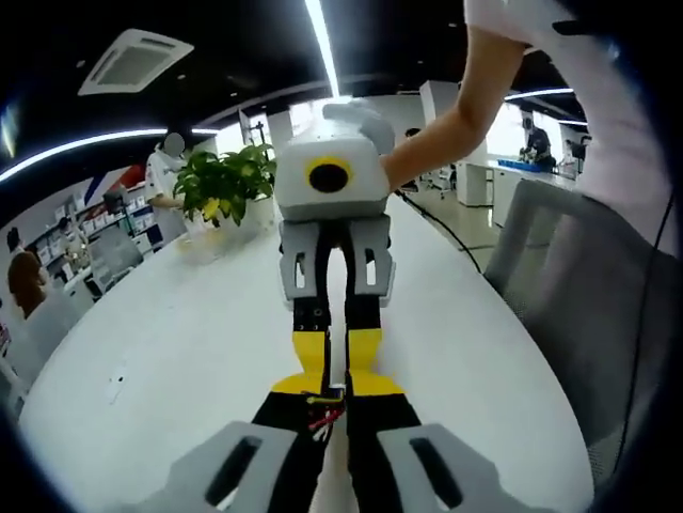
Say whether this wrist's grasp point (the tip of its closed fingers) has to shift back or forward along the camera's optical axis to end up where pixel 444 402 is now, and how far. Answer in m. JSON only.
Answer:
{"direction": "forward", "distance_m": 0.036}

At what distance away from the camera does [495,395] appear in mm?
146

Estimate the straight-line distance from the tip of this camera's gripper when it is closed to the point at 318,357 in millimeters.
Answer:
12

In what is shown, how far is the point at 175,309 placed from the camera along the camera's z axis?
0.369 metres

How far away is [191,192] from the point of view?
0.545 m

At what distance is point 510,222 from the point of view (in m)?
0.268

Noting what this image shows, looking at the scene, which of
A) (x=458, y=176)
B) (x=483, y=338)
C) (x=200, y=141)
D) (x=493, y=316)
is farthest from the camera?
(x=200, y=141)

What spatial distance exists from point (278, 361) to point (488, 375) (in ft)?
0.760

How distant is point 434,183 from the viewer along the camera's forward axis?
15.880 ft

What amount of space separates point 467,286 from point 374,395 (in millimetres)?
289

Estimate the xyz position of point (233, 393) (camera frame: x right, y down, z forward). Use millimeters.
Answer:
(-116, 141, 198)

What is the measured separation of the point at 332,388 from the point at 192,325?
1.055 ft

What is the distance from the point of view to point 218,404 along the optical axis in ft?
0.605

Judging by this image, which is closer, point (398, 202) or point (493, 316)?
point (493, 316)

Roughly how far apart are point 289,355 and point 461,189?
435.8 centimetres

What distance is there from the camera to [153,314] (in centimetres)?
35.9

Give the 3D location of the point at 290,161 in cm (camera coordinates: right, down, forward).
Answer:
(-2.9, -6.2, 12.2)

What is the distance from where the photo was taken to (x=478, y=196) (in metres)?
3.415

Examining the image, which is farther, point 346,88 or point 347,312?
point 346,88

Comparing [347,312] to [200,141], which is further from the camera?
[200,141]

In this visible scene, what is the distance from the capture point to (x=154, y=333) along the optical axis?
30.0 cm

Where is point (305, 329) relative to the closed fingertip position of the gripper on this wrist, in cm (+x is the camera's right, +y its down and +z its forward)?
(-1.8, -1.0, 1.2)

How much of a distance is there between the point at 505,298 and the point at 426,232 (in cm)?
27.0

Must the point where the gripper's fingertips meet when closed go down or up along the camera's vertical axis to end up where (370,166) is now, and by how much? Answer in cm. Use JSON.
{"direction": "up", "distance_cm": 11.2}

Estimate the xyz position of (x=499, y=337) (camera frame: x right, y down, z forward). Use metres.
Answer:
(0.190, 0.084, 0.205)

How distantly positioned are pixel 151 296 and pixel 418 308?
2.054 feet

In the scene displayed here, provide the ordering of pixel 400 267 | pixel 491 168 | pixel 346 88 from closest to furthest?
pixel 400 267 < pixel 491 168 < pixel 346 88
